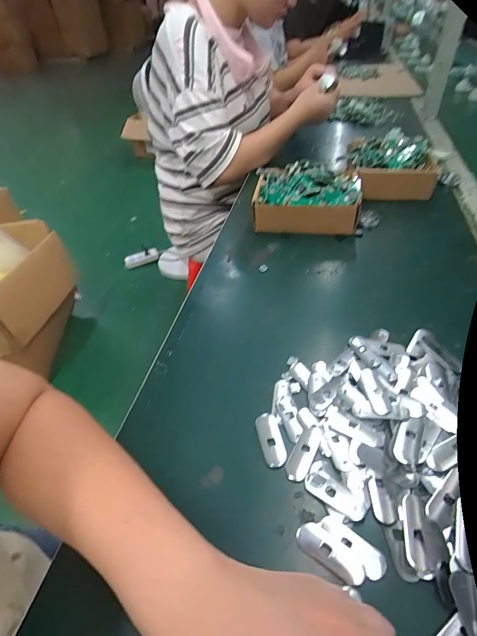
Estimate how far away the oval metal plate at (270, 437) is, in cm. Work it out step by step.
Opposite edges: (262, 414), (279, 468)
Physical span ≈ 5.2 cm
Span in pixels = √((279 - 262)² + (468 - 414)²) = 57 px
Focal length ≈ 360 px
Depth = focal length × physical span / span in pixels = 360 × 5.2 / 57 = 32.8 cm
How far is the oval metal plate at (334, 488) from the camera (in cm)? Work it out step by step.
Opposite edges: (310, 472), (365, 515)
Physical span ≈ 5.7 cm
Span in pixels = √((365 - 310)² + (515 - 472)²) = 70 px
Depth = focal length × physical span / span in pixels = 360 × 5.7 / 70 = 29.3 cm
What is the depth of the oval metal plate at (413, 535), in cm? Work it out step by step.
Opposite edges: (411, 492), (417, 574)
Physical span ≈ 6.1 cm
Span in pixels = √((417 - 411)² + (574 - 492)²) = 82 px
Depth = focal length × physical span / span in pixels = 360 × 6.1 / 82 = 26.8 cm
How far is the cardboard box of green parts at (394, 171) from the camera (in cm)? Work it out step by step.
Opposite edges: (348, 163), (436, 163)
Physical span ≈ 16.5 cm
Span in pixels = 436 - 348 = 88 px
Depth = focal length × physical span / span in pixels = 360 × 16.5 / 88 = 67.5 cm
